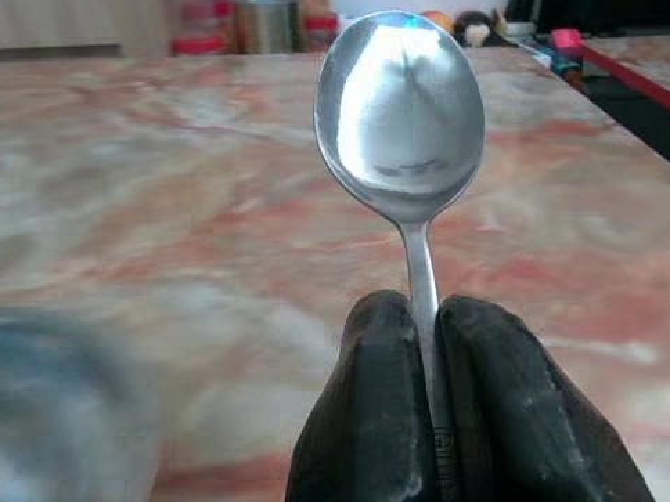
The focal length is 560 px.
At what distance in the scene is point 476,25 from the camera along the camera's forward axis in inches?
52.08

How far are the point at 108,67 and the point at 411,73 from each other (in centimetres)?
78.3

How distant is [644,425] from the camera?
216 mm

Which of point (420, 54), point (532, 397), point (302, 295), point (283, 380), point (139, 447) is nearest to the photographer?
point (532, 397)

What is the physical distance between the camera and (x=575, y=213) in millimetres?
371

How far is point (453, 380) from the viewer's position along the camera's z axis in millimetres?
75

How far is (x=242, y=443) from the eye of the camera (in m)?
0.221

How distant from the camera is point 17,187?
1.491 feet

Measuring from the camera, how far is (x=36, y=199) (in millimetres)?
433

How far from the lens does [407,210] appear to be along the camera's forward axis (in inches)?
5.02

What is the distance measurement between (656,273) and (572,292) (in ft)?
0.188

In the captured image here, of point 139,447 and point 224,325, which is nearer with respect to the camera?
point 139,447

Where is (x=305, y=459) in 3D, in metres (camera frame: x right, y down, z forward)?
(-0.004, 0.024, 0.064)

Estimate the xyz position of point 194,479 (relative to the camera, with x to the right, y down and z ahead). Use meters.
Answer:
(-0.053, 0.086, 0.208)

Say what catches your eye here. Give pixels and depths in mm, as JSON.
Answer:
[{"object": "metal spoon", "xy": [402, 116], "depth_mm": 130}]

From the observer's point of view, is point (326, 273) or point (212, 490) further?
point (326, 273)

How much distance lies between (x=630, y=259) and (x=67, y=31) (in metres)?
0.928

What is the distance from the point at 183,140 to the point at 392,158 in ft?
1.425
